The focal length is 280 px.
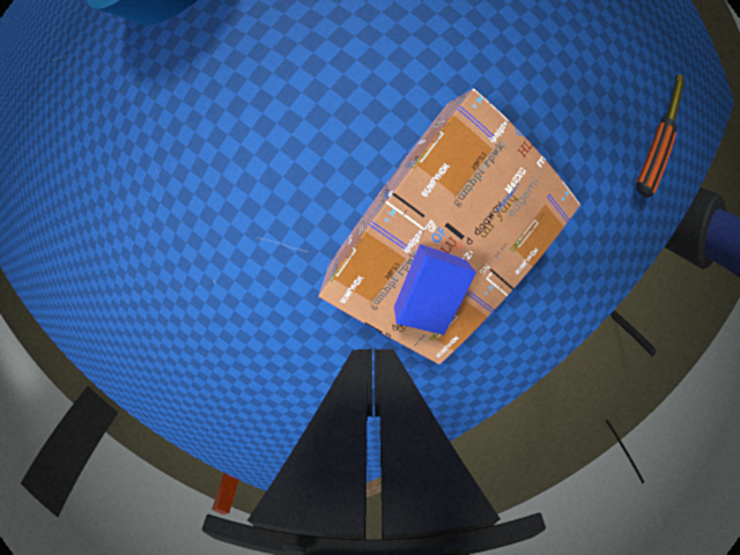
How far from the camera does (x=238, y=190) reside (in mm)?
150

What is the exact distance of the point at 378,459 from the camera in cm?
27.4

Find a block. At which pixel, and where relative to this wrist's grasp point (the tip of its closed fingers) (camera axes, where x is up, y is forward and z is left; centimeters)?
(433, 290), offset (2.8, -0.3, -2.5)

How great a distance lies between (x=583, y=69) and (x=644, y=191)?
0.100m

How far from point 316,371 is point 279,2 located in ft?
0.845

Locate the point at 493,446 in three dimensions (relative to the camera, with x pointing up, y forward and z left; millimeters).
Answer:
(-1391, 1862, -1011)

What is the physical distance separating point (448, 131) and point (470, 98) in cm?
1.8

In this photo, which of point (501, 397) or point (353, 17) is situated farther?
point (501, 397)

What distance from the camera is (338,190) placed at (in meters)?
0.152

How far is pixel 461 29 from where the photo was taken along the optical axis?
0.109m

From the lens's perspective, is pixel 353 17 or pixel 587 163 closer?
pixel 353 17

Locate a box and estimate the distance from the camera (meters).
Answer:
[454,213], 0.116 meters

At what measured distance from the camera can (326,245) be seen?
0.166 meters

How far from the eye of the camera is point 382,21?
10.9 cm

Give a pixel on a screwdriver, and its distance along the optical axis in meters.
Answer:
[656,152], 0.118 meters

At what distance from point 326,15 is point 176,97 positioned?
0.341 ft

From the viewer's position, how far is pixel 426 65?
12.1 cm

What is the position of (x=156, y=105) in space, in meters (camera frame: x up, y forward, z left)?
(0.112, 0.121, 0.140)

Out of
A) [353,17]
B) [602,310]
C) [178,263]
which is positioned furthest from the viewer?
[602,310]

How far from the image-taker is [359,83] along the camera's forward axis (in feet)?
0.414
